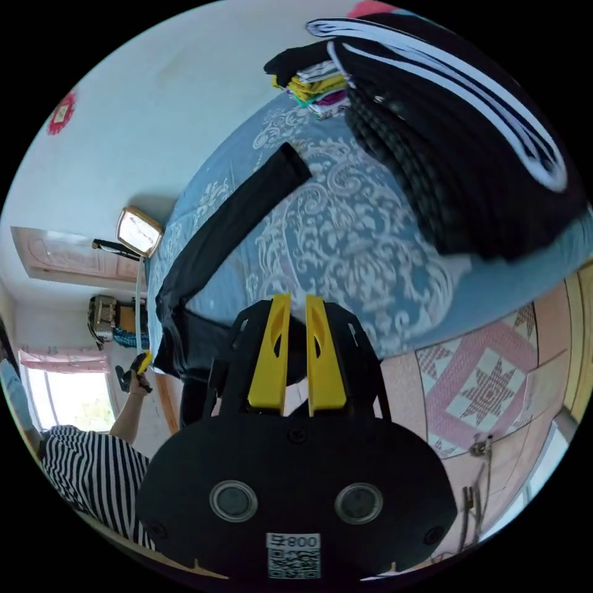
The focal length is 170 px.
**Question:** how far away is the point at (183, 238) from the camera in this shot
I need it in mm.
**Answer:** 642 millimetres from the camera.

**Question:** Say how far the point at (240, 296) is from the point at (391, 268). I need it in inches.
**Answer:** Close to 11.7 inches.

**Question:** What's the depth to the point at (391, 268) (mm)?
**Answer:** The point at (391, 268) sits about 201 millimetres away.

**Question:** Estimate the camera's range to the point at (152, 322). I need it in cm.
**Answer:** 86.8 centimetres, roughly.

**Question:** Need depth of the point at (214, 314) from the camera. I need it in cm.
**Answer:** About 42.0 centimetres from the camera.

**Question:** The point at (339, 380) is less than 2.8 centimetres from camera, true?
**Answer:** No.

